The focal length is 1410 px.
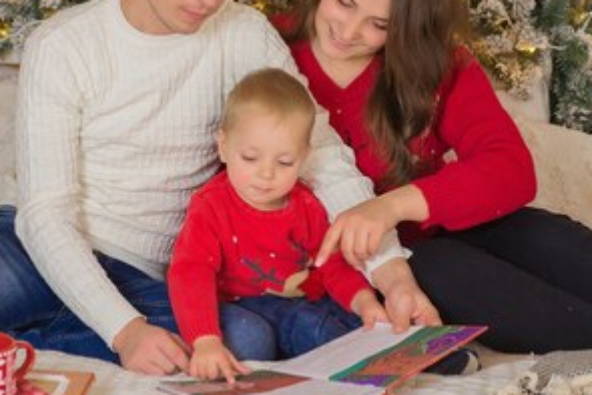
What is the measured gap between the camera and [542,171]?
2.55 meters

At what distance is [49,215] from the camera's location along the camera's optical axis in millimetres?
1938

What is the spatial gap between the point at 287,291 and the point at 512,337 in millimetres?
327

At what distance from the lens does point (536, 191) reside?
2.33 meters

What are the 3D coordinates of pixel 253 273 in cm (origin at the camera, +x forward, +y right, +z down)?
(201, -6, 11)

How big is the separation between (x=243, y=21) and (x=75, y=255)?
478mm

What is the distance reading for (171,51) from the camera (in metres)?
2.06

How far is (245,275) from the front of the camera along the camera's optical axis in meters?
2.01

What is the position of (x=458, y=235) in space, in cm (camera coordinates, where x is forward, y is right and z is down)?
(224, 26, 6)

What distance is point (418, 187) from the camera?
2.08 m

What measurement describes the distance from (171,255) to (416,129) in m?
0.45

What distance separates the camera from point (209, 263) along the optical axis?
195cm

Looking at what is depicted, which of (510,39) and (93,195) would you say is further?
(510,39)

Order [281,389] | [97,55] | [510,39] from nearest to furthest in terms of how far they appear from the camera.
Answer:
[281,389]
[97,55]
[510,39]

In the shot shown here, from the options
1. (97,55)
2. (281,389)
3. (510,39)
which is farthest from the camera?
(510,39)

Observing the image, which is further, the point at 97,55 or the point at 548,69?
the point at 548,69

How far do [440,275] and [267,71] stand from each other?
384 mm

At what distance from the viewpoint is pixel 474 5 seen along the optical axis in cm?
268

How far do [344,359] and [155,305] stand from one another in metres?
0.33

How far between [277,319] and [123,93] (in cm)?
40

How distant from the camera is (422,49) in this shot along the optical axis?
7.12ft

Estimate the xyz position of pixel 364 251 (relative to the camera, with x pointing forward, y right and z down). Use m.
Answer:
(1.96, 0.09, 0.08)
